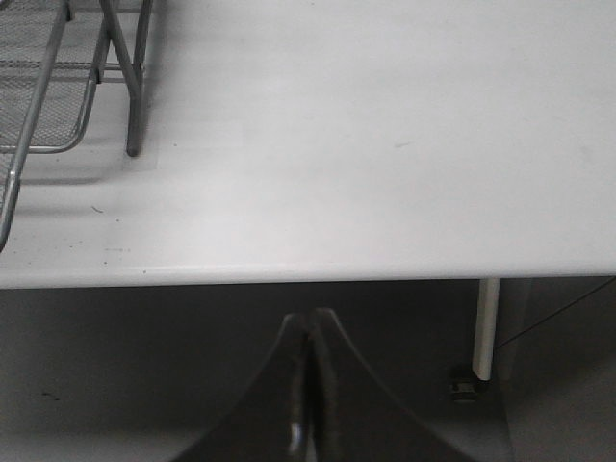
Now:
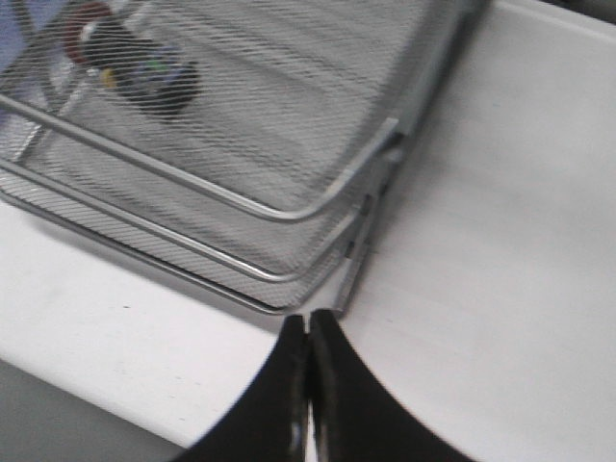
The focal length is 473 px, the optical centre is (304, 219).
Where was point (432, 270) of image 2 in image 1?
[196, 103]
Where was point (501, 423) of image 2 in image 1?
[272, 174]
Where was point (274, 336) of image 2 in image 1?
[88, 187]
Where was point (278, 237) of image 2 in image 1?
[62, 117]
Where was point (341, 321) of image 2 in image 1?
[138, 159]
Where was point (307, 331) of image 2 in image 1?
on the gripper
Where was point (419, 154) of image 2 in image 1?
[161, 34]
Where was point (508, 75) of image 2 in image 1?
out of view
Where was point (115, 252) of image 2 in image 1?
out of view
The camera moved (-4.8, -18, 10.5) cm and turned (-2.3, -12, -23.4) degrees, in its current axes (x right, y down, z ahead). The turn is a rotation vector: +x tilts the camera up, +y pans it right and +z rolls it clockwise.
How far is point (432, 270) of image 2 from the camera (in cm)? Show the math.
Match in image 1: (196, 103)
Lens distortion: small
Without the rotation = (196, 103) rotated by (2.3, 12, 23.4) degrees = (352, 71)
Shift in y = 71 − 270 = -199 px
Pixels from centre = 71 − 219 = -148 px
Depth = (focal length × move down − pixels from centre × move ahead) ÷ shift = (473 × (-18) − (-148) × 10.5) ÷ (-199) = (-8514 − (-1554)) ÷ (-199) = -6960 ÷ (-199) = 35.0 cm
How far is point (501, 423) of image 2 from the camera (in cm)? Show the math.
Match in image 1: (272, 174)
Lens distortion: small
Without the rotation = (272, 174) rotated by (2.3, 12, 23.4) degrees = (394, 166)
Shift in y = 166 − 423 = -257 px
Pixels from centre = 166 − 219 = -53 px
Depth = (focal length × move down − pixels from centre × move ahead) ÷ shift = (473 × (-18) − (-53) × 10.5) ÷ (-257) = (-8514 − (-556.5)) ÷ (-257) = -7957.5 ÷ (-257) = 31.0 cm
